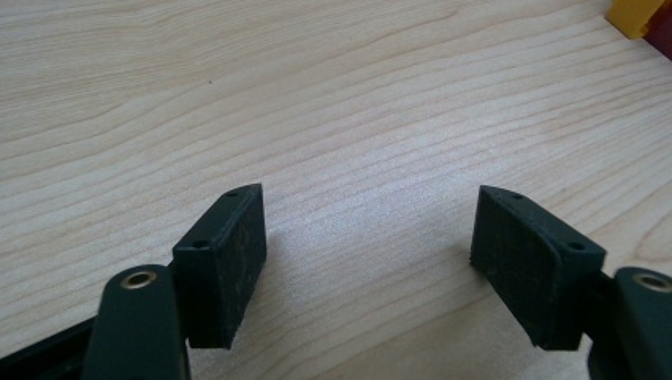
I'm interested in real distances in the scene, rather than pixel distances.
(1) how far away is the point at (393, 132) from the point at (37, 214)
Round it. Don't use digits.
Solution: Thirteen centimetres
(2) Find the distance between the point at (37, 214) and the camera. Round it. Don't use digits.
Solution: Eleven centimetres
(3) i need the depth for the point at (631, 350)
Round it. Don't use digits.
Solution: Five centimetres
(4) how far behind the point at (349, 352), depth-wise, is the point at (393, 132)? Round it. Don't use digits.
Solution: Four centimetres
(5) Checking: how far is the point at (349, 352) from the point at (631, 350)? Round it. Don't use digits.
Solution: Six centimetres
